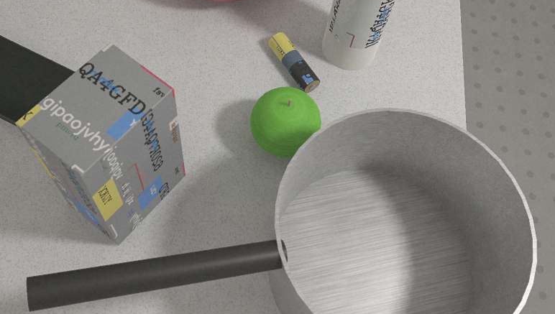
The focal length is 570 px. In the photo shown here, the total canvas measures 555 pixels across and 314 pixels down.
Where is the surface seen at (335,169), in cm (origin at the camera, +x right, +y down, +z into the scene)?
(5.6, 1.2, 55.3)

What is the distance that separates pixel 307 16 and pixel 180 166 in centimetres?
24.5

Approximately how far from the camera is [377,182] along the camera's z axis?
56.4cm

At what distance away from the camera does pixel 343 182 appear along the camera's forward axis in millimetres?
560

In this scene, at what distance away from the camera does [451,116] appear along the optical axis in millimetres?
610

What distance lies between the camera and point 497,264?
48.2 centimetres

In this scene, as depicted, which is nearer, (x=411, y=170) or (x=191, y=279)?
(x=191, y=279)

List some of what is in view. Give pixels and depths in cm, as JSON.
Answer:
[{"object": "battery", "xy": [294, 62], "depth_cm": 59.7}, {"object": "pot", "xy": [364, 234], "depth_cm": 53.8}, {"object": "box", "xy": [109, 141], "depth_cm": 38.9}]

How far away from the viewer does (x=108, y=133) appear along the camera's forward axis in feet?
1.286

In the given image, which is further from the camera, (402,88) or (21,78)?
(402,88)

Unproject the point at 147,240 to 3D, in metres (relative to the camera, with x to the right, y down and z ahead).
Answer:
(-0.119, 0.076, 0.522)

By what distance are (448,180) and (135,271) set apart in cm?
29.7

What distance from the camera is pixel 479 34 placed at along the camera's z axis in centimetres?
144.9

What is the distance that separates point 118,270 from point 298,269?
0.192 m

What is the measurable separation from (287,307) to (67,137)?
21.3cm

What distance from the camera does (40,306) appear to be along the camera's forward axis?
356mm

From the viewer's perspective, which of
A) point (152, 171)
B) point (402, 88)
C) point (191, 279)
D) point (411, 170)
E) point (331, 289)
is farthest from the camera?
point (402, 88)

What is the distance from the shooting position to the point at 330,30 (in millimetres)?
593
